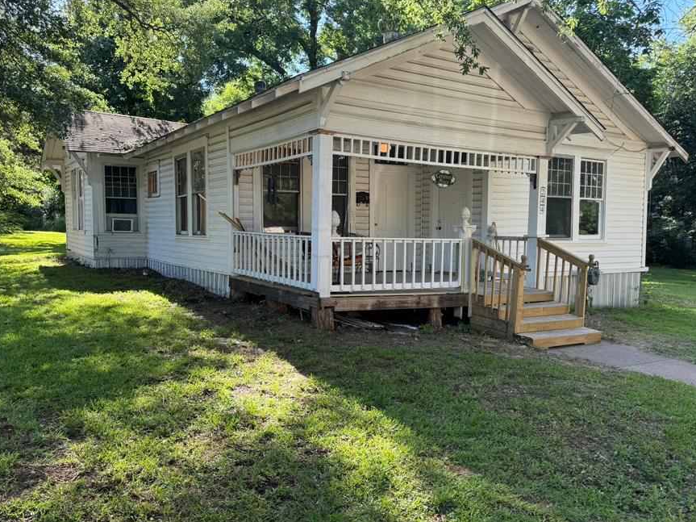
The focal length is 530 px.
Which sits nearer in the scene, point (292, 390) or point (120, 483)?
point (120, 483)

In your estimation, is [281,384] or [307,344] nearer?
[281,384]

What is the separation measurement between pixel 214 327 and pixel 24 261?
11.8m

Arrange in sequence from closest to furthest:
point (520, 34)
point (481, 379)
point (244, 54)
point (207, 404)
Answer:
point (207, 404) < point (481, 379) < point (520, 34) < point (244, 54)

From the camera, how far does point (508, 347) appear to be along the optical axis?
7050 mm

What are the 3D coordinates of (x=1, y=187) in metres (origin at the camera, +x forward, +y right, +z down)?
(21.73, -14.54, -3.07)

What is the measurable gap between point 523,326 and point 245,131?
211 inches

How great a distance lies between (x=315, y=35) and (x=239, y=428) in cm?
2377

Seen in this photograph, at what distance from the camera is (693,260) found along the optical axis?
26067 mm

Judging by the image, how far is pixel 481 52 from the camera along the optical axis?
7908 mm

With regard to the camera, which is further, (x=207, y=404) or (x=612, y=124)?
(x=612, y=124)

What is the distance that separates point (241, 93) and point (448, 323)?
2490 centimetres

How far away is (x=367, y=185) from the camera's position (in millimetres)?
10394

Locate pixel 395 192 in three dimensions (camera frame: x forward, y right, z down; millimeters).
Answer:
(10702, 950, -1375)

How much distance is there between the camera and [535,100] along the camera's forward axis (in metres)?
8.59

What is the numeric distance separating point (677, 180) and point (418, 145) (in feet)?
79.5

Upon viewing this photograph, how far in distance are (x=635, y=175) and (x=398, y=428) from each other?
10.1 m

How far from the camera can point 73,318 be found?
24.7ft

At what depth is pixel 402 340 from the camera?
7.12m

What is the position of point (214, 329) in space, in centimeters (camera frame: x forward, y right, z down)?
(720, -183, 94)

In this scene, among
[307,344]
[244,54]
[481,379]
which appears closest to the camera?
[481,379]

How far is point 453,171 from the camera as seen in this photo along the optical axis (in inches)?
399

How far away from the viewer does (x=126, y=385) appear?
4.79 meters
